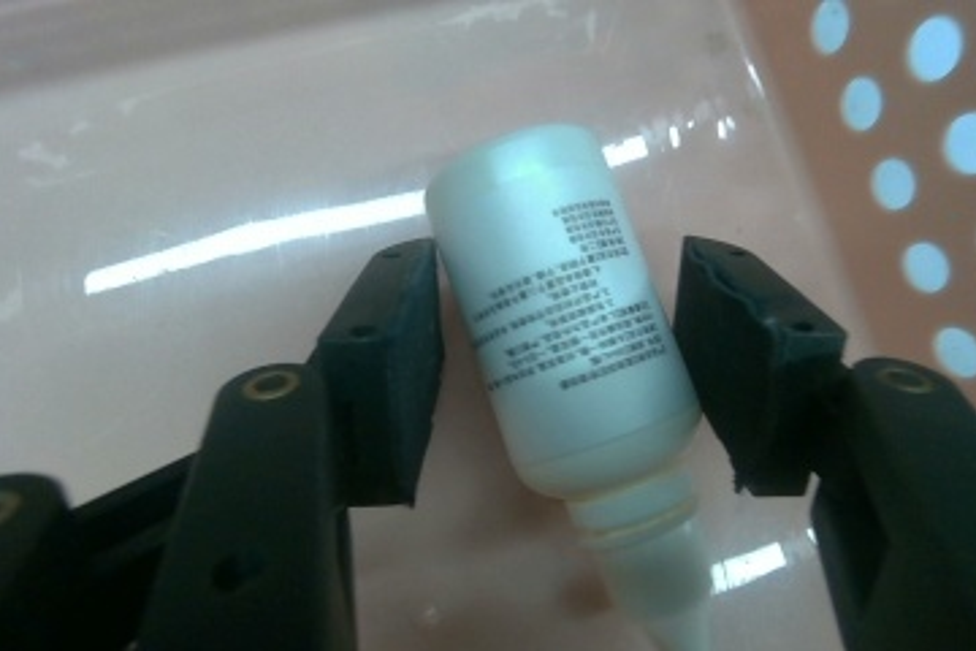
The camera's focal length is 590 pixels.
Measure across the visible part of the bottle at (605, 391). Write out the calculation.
Physical span ≈ 2.8 cm
Opposite edges: (500, 428), (682, 365)
Apparent span = √((682 - 500)² + (428 - 365)²) = 193 px
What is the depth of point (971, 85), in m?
0.082
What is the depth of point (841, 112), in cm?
10.5
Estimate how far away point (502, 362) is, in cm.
8.3
